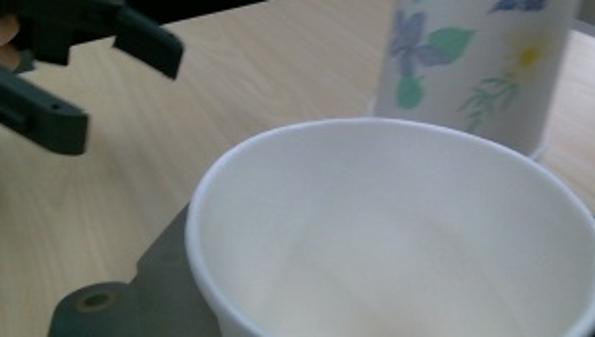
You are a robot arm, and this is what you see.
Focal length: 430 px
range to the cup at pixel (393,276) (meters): 0.099
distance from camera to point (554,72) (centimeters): 13.7
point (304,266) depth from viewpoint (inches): 3.9
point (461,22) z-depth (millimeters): 127
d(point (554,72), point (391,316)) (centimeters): 9.9
